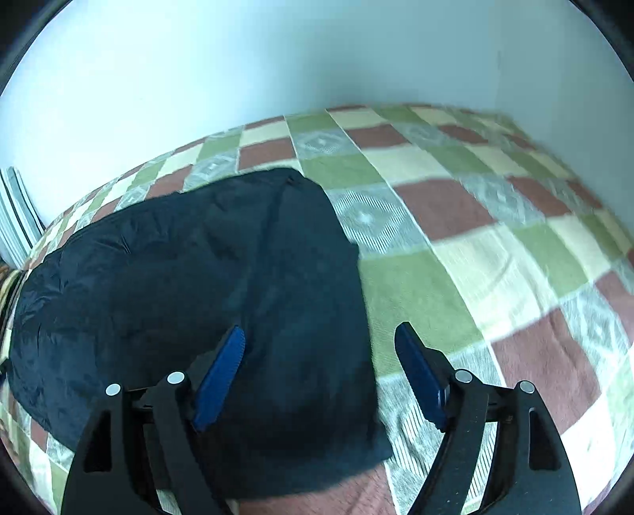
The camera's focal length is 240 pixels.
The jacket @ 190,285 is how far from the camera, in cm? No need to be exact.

19cm

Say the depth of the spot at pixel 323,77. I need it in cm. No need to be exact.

47cm

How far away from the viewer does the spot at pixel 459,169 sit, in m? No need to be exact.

0.29m

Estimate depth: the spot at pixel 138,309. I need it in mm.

179mm

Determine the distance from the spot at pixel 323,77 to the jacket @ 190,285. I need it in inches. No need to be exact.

22in

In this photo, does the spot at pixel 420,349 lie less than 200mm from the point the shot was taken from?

Yes

